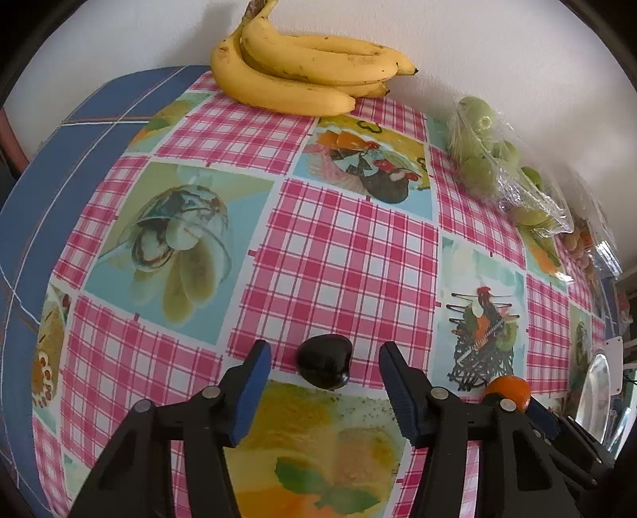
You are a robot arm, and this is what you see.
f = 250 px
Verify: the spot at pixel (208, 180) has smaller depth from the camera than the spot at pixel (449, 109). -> yes
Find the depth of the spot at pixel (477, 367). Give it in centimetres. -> Maybe 14.9 centimetres.
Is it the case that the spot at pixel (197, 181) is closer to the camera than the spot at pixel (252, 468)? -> no
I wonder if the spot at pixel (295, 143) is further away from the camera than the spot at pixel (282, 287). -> yes
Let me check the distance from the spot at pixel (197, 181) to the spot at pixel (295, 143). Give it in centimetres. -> They're about 8.6 centimetres apart.
